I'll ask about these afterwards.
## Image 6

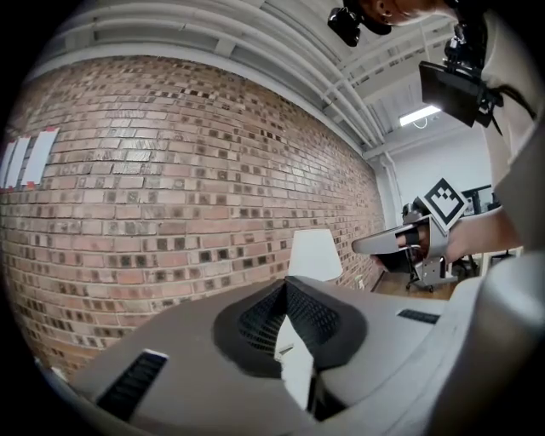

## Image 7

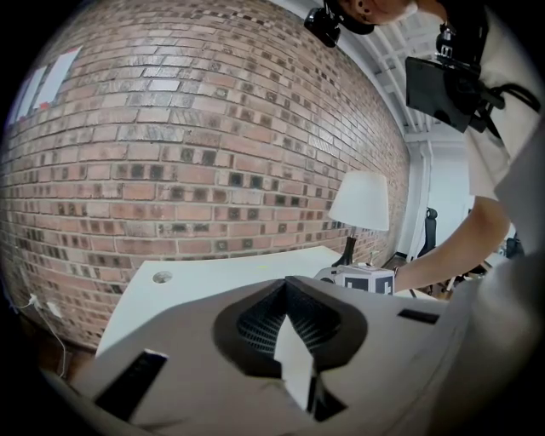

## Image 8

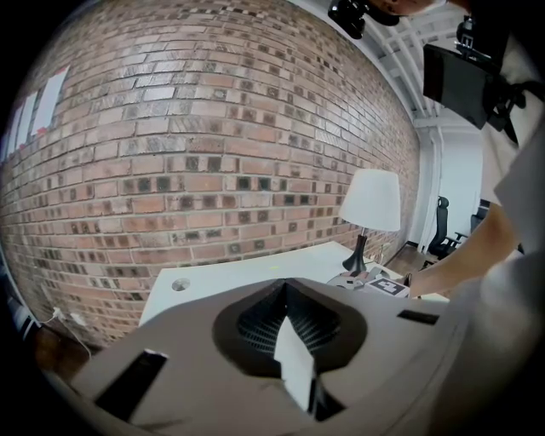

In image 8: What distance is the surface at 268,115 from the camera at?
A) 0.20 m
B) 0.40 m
B
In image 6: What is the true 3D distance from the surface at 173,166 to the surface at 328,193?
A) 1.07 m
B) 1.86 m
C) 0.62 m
A
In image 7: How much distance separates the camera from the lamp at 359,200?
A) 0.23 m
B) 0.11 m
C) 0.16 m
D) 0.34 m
D
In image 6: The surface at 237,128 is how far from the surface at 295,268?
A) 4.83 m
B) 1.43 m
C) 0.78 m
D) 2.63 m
C
